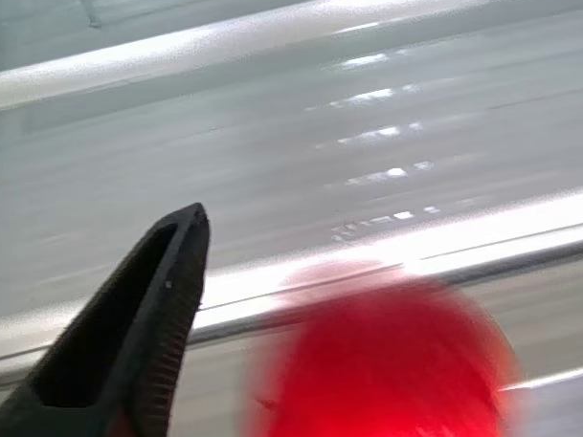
Camera distance of the spot at pixel <89, 259>? Measure in centimeters. Just the number. Answer: 31.3
Range to the spot at pixel <523, 185>? Measure in centimeters. Just the number. Answer: 30.3
Tell me the distance between the spot at pixel <525, 76> and the spot at pixel <344, 429>. Measure in centimeters. Just the number. Answer: 22.9
I want to know how far the spot at pixel <344, 429> is from the camera. Measure in centimeters. Just the number. Answer: 15.8
Depth of the spot at pixel <525, 76> from the viewer? Measure in centimeters. Just the number. Answer: 31.4
Compute the norm of the vector from the spot at pixel <523, 185> to the spot at pixel <328, 216>. Measure in centimeters. Just the number. Answer: 9.9
Is the spot at pixel <576, 350> out past 50 cm from the camera? Answer: No
